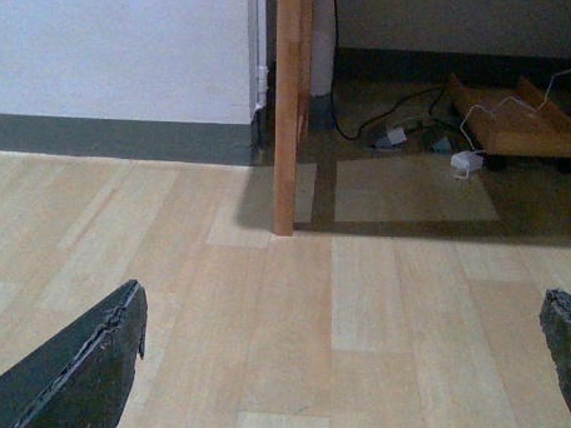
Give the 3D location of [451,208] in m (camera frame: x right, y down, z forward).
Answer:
(0.366, -0.013, 1.093)

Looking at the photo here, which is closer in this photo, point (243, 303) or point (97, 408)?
point (97, 408)

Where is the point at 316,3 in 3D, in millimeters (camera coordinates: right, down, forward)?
(75, -518, 1207)

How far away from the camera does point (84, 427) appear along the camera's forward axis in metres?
0.08

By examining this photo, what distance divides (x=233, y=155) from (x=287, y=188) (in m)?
0.25

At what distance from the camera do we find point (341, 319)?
2.643ft

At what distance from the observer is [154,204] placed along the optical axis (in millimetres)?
1076

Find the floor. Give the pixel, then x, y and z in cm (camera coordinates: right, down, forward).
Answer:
[276,305], at (-1.5, 15.1, 82.9)

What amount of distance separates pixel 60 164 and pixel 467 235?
943 mm

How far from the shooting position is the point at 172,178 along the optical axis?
1.17 metres

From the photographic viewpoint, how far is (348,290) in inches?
33.97

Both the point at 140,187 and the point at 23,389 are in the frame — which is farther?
the point at 140,187

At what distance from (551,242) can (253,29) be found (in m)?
0.74

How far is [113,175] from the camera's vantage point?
1.17m

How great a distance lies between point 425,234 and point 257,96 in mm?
473

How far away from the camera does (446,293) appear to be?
0.86m

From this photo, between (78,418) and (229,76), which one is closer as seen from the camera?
(78,418)

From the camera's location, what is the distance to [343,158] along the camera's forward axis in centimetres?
127.0
